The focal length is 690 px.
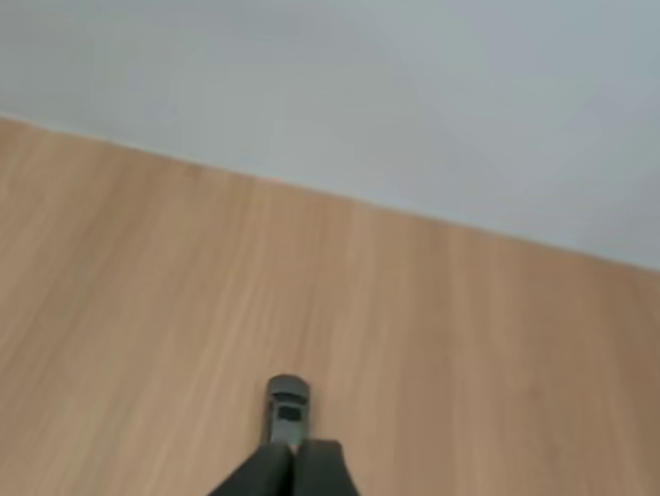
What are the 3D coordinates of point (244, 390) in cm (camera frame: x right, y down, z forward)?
(-5.1, 8.6, 41.3)

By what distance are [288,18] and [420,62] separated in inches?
3.83

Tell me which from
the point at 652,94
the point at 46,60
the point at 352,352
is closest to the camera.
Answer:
the point at 352,352

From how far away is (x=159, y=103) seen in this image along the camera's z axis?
53.8 centimetres

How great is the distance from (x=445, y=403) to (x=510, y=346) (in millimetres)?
80

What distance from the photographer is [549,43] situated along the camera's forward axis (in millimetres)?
472

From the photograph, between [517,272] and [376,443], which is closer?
[376,443]

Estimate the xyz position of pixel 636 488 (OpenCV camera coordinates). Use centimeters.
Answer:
(19.5, 15.3, 41.4)

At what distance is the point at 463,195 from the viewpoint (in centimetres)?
56.2

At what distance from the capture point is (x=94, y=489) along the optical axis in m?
0.350

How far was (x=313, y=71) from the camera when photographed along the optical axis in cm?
50.5

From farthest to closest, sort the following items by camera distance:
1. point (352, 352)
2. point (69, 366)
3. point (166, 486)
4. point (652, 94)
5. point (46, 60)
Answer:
1. point (46, 60)
2. point (652, 94)
3. point (352, 352)
4. point (69, 366)
5. point (166, 486)

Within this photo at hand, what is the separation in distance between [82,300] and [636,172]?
1.376 ft

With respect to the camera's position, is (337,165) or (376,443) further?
(337,165)

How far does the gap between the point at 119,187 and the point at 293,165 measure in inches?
5.32

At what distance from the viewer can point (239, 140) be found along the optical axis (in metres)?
0.551

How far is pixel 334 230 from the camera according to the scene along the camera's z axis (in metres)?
0.541

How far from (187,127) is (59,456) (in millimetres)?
279

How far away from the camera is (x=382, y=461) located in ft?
1.293

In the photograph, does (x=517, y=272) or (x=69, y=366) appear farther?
(x=517, y=272)

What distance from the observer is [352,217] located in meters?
0.557

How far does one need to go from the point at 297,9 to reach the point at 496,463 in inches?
12.88

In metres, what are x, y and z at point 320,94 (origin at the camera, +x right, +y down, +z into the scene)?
(-0.006, -0.114, 0.518)
